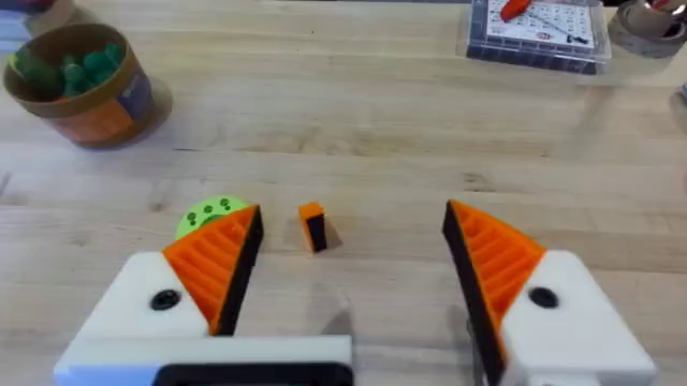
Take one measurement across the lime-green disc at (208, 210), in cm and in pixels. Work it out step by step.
True size ≈ 7.2 cm
Endpoints: (177, 226), (237, 197)
Size in pixels = √((237 − 177)² + (226 − 197)²) = 67 px
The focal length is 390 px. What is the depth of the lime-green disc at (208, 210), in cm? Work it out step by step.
Depth = focal length × true size ÷ size in pixels = 390 × 7.2 ÷ 67 = 41.9 cm
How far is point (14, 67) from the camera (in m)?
0.460
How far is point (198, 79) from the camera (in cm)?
57.5
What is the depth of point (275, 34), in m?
0.624
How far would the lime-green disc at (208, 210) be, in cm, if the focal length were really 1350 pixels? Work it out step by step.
Depth = focal length × true size ÷ size in pixels = 1350 × 7.2 ÷ 67 = 145.1 cm
